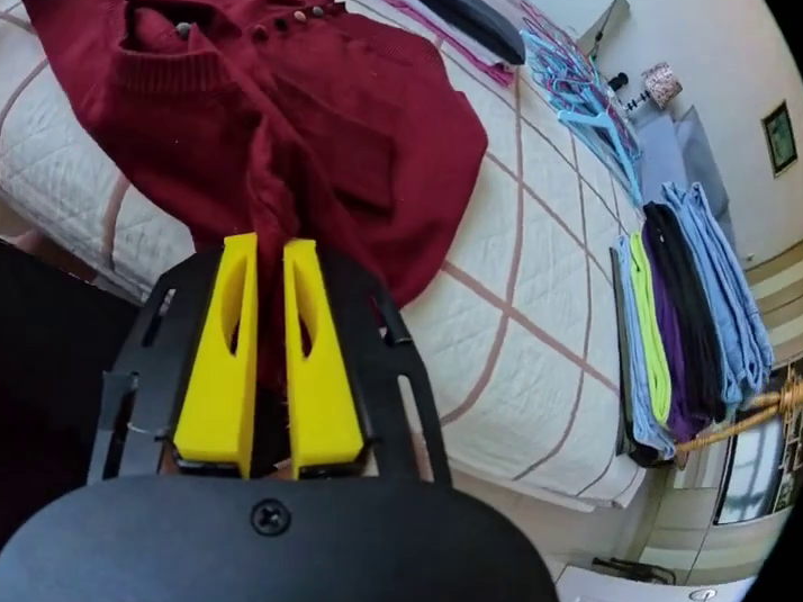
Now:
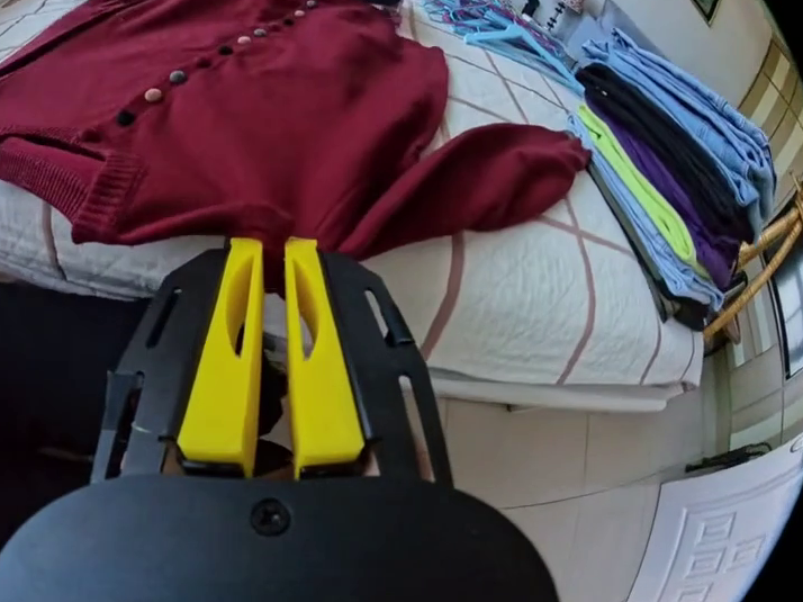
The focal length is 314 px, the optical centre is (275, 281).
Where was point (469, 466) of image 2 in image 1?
hidden
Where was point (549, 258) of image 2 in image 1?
[552, 388]
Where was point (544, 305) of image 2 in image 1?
[531, 425]
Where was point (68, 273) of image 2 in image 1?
[119, 266]
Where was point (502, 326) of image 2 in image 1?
[492, 433]
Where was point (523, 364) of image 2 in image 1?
[494, 460]
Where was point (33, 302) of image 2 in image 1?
[83, 300]
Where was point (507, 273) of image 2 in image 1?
[515, 395]
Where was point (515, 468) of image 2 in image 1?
hidden
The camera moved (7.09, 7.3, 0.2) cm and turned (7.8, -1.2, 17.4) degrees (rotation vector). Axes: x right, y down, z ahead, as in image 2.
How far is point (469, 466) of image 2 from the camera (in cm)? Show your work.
In image 1: hidden, so can't triangulate
Depth ≈ 64.8 cm
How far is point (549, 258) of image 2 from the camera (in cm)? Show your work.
In image 1: (552, 388)
Lens distortion: too large to triangulate
Depth ≈ 23.1 cm
